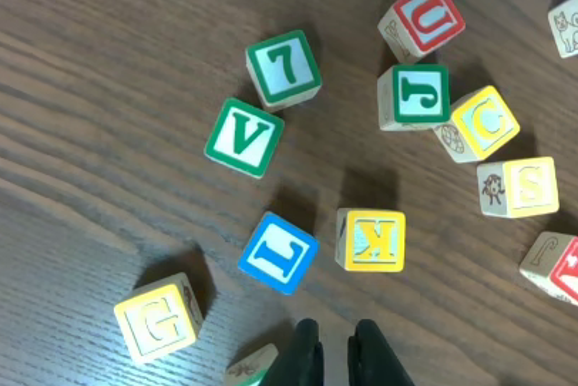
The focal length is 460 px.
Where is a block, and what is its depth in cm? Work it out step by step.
Pixel: (422, 23)
Edges: (388, 42), (452, 3)
Size in pixels = sqrt((452 - 388)^2 + (42 - 3)^2) = 75 px
True size ≈ 3.9 cm
Depth = focal length * true size / size in pixels = 460 * 3.9 / 75 = 23.9 cm
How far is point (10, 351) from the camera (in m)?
0.230
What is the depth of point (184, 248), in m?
0.244
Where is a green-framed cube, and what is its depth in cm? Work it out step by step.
Pixel: (282, 67)
Edges: (272, 39), (296, 103)
Size in pixels = sqrt((296 - 272)^2 + (103 - 39)^2) = 68 px
True size ≈ 3.3 cm
Depth = focal length * true size / size in pixels = 460 * 3.3 / 68 = 22.3 cm
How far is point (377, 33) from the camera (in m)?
0.263
